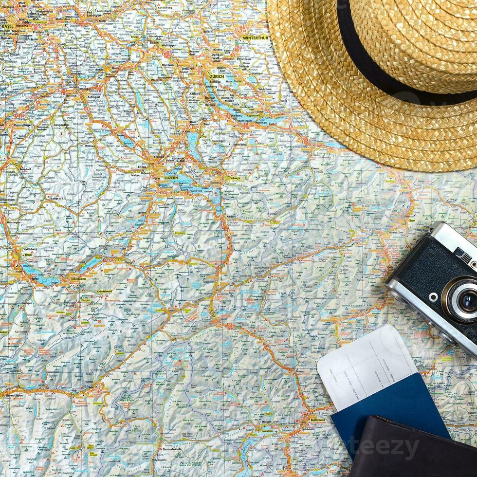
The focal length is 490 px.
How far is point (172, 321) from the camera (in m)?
0.46
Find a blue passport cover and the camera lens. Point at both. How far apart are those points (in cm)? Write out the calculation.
Blue passport cover: at (392, 408), depth: about 45.6 cm
Camera lens: at (465, 300), depth: about 43.5 cm
Difference across the image: about 11.7 cm
Depth difference = 45.6 - 43.5 = 2.1 cm
Total distance = sqrt(difference across the image^2 + depth difference^2) = sqrt(11.7^2 + 2.1^2) = 11.9 cm
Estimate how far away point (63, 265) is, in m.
0.46
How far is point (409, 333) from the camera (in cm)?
46.4
